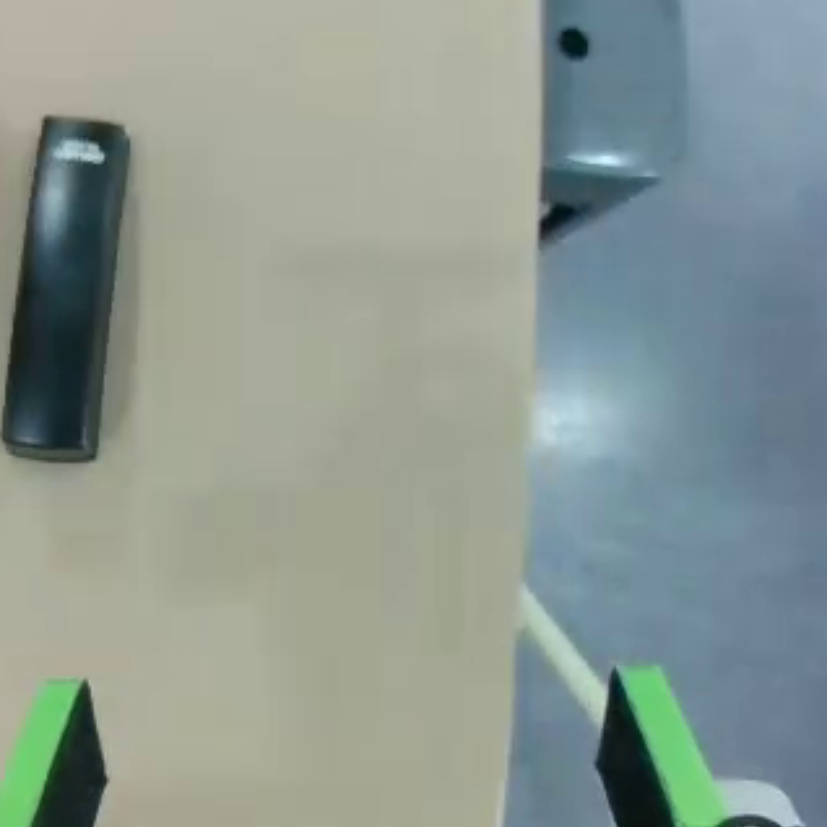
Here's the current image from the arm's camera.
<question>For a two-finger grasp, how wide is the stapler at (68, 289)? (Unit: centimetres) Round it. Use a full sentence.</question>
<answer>The stapler at (68, 289) is roughly 3 cm across.</answer>
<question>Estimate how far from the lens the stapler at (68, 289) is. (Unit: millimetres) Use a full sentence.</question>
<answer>Along the camera's viewing axis, the stapler at (68, 289) is 285 mm out.</answer>
